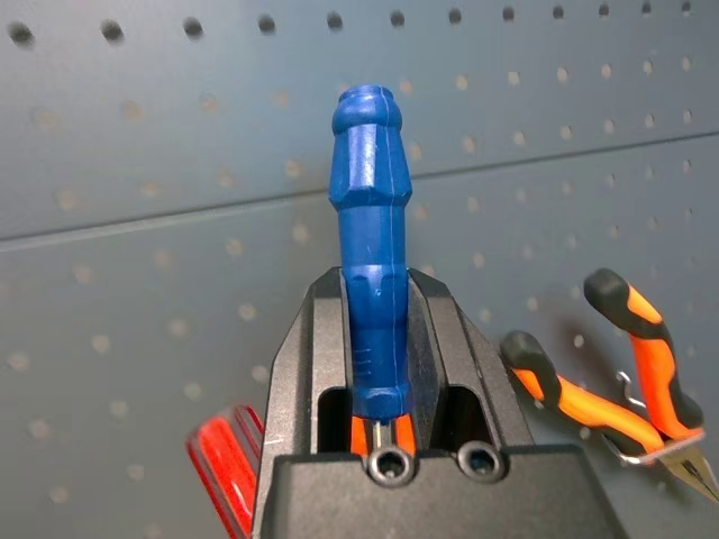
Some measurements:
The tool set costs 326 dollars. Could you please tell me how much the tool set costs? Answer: The tool set costs 326 dollars.
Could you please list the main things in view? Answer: Blue-handled tool, gripper, pliers, red handle, pegboard
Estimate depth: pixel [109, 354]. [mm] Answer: 154mm.
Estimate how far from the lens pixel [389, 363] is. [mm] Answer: 117mm.
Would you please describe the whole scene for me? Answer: A dark gripper is holding a tool by its blue handle in front of a grey panel with rows of holes. A pair of pliers with orange and black handles is on the right, and a shiny red handle is partly visible at the lower left.
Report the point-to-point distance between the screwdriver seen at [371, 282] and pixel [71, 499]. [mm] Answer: 137mm.
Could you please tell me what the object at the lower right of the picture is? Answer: It is a pair of pliers with orange and black handles.
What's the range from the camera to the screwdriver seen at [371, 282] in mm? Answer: 115mm.
